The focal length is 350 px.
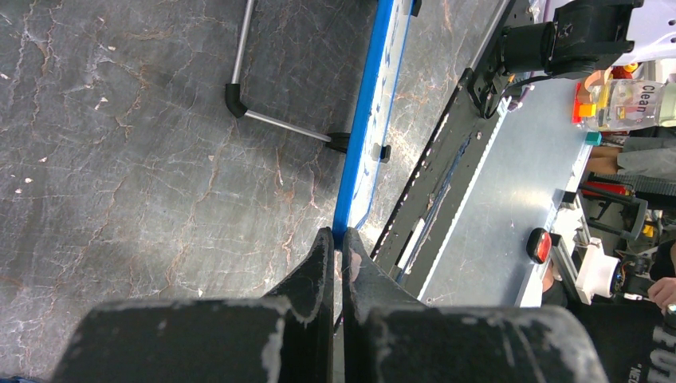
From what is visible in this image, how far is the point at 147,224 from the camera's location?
236 millimetres

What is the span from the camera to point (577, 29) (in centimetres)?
39.8

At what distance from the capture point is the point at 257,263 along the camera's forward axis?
11.76 inches

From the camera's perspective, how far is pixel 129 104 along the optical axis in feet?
0.714

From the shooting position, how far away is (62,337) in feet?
0.705

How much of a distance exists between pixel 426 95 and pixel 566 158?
550 millimetres

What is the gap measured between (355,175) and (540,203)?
71.5 centimetres

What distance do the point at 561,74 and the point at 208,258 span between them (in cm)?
46.0

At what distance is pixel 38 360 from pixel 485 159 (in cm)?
54.1

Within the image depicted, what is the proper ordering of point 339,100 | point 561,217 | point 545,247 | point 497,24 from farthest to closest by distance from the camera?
point 561,217
point 545,247
point 497,24
point 339,100

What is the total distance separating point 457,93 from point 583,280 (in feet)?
2.592

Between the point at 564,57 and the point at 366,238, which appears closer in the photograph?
the point at 366,238

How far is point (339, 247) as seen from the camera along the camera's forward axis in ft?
0.430

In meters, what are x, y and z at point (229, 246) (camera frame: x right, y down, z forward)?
(-0.092, 0.044, 0.279)

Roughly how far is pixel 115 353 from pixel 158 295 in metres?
0.252

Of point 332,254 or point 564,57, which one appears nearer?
point 332,254

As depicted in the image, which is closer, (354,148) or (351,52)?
(354,148)

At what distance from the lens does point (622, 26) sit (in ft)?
1.243

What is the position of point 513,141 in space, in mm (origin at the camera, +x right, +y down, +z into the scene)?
(292, -88, 588)

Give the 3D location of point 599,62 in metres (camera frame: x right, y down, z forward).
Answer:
(0.301, -0.153, 0.401)

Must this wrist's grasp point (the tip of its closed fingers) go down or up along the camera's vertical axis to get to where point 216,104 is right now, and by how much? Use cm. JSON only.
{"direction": "up", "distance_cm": 8.3}

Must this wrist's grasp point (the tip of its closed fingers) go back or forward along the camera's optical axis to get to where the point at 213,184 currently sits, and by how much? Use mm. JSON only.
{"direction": "forward", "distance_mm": 112}

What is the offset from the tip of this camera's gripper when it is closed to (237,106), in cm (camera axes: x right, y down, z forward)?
(-7.8, -8.4, 11.1)

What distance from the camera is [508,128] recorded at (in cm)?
56.5

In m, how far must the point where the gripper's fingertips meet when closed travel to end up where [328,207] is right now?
0.192

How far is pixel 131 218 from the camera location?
0.229m

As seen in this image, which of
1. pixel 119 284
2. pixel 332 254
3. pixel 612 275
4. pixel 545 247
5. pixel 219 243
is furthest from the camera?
pixel 612 275
